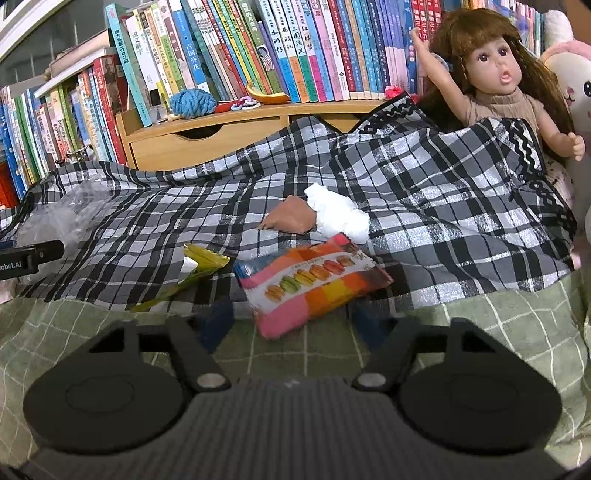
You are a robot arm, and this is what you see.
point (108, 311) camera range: 0.169 meters
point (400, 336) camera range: 0.077 meters
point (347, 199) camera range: 0.215 meters
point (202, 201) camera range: 0.306 meters
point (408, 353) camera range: 0.067 meters
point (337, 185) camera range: 0.304 meters
